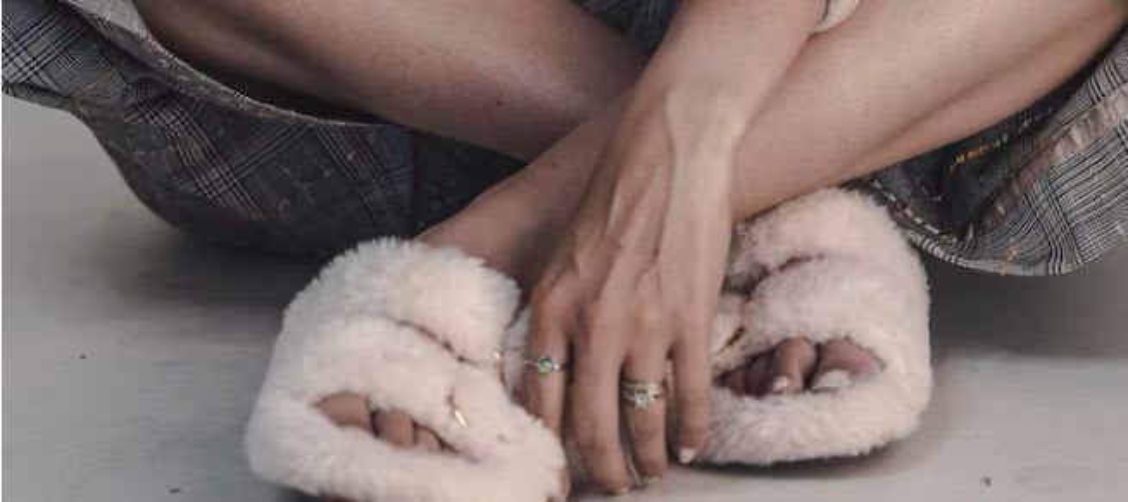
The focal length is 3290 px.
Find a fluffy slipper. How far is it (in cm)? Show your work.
Location: (821, 304)
Endpoints: (797, 459), (846, 194)
Apparent size = √((846 - 797)² + (459 - 194)²) = 269 px
Real size ≈ 13.5 cm
Distance = focal length · real size / apparent size = 3290 · 13.5 / 269 = 165.1 cm
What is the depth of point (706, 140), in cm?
158.1
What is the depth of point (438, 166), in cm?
187.5
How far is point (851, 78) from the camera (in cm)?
167.7
